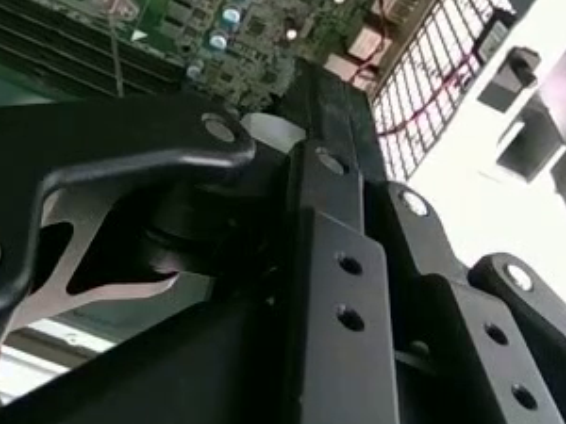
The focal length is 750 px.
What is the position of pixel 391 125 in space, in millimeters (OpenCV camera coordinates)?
(41, -33, 285)

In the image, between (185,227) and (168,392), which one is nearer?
(168,392)

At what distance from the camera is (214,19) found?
0.35 metres

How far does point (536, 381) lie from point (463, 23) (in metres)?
0.20

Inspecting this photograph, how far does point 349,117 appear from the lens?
148mm

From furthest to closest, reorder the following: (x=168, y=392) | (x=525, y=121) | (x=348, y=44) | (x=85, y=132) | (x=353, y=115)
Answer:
(x=525, y=121), (x=348, y=44), (x=353, y=115), (x=85, y=132), (x=168, y=392)

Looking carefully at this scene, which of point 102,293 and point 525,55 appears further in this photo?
point 525,55

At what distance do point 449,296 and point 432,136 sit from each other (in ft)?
0.44

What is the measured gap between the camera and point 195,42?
359 mm

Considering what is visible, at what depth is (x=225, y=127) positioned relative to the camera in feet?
0.38

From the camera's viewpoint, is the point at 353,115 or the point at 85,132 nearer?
the point at 85,132

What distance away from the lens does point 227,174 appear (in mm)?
109

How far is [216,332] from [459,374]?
0.095ft

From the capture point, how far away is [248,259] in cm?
11.0

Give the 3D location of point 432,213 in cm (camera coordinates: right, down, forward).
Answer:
(2.5, 0.0, 12.6)

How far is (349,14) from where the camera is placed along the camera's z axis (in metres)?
0.35

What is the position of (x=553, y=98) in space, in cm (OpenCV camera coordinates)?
(14.1, -5.9, 39.1)

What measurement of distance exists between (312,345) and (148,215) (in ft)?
0.13

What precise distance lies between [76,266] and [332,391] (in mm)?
44

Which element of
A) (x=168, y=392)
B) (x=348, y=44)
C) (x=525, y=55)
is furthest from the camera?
(x=348, y=44)

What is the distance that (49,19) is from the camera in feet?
1.16

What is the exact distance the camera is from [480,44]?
0.22 meters
